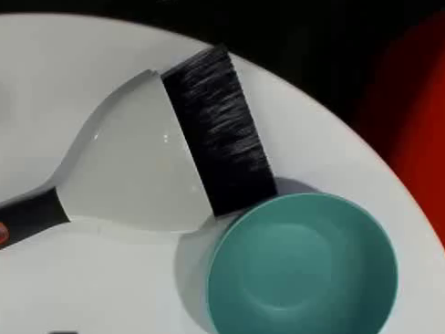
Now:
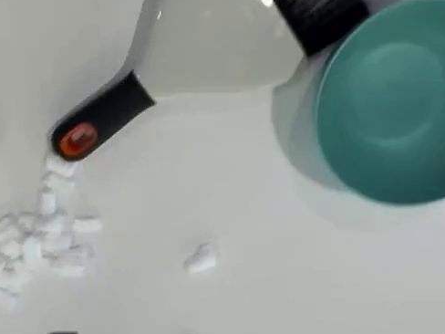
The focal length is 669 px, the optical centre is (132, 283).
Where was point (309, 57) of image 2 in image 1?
[216, 216]
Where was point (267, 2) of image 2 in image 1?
[188, 158]
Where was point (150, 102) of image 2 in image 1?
[65, 219]
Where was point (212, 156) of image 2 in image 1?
[111, 281]
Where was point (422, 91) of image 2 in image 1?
[310, 272]
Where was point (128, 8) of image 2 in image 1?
[64, 133]
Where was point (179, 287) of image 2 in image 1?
out of view
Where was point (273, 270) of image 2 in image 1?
out of view
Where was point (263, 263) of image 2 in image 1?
out of view
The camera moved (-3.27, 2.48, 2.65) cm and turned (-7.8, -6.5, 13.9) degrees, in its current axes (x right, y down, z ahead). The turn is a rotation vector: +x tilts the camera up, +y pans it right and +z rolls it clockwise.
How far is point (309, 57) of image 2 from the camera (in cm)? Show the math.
In image 1: (216, 216)
Lens distortion: small
Corrected for the turn = (216, 216) rotated by (7.8, 6.5, -13.9) degrees = (266, 92)
Parallax in x = 266 - 309 = -43 px
Pixels from centre = 266 - 132 = 134 px
Depth = (focal length * move right - pixels from centre * move ahead) / parallax = (669 * (-3.27) - 134 * 2.65) / (-43) = (-2187.63 - 355.1) / (-43) = -2542.73 / (-43) = 59.1 cm
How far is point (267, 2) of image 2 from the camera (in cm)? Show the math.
In image 1: (188, 158)
Lens distortion: small
Corrected for the turn = (188, 158) rotated by (7.8, 6.5, -13.9) degrees = (223, 39)
Parallax in x = 223 - 267 = -44 px
Pixels from centre = 223 - 132 = 91 px
Depth = (focal length * move right - pixels from centre * move ahead) / parallax = (669 * (-3.27) - 91 * 2.65) / (-44) = (-2187.63 - 241.15) / (-44) = -2428.78 / (-44) = 55.2 cm
